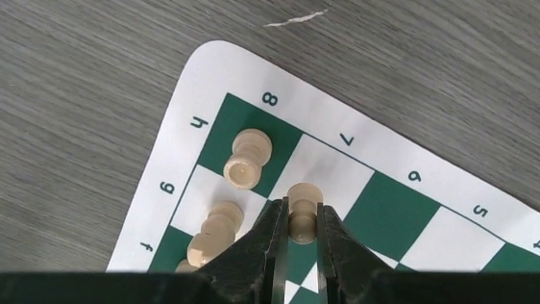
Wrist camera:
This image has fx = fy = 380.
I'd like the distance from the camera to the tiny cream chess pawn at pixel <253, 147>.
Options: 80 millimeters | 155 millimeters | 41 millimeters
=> 155 millimeters
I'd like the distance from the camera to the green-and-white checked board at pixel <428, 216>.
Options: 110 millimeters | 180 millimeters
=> 180 millimeters
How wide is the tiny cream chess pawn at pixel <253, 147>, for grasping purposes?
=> 13 millimeters.
